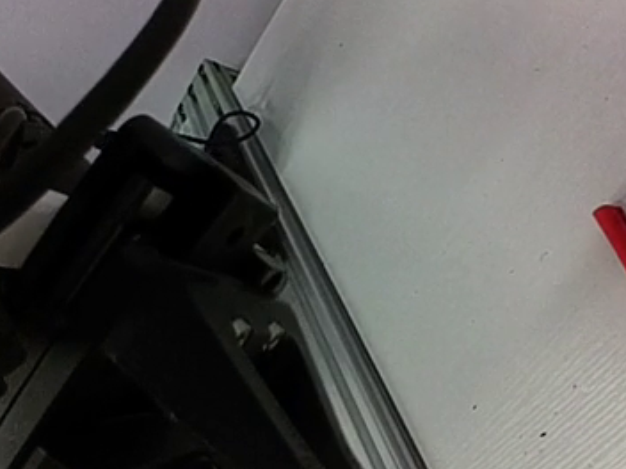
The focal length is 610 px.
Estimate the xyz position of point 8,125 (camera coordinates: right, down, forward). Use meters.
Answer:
(-0.079, -0.030, 0.145)

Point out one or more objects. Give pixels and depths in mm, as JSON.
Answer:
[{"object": "small red cap", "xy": [623, 242], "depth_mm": 266}]

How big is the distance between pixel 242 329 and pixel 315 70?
43.6 centimetres

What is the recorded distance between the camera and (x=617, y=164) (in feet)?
0.940

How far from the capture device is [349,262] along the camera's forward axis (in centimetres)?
44.9

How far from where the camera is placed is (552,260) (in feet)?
1.011

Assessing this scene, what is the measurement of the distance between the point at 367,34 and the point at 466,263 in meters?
0.233

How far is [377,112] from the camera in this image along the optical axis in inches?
18.00

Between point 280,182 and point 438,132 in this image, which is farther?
point 280,182

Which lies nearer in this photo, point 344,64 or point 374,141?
point 374,141

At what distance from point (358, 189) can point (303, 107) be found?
13.0 centimetres

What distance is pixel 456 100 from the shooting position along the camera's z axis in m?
0.392

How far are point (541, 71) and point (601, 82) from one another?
0.044m

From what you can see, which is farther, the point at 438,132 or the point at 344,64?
the point at 344,64

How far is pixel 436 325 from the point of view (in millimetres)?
367

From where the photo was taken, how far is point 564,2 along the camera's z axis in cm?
33.1

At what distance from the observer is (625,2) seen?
0.972 feet

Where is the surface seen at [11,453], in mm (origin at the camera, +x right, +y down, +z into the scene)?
(-64, 45, 112)
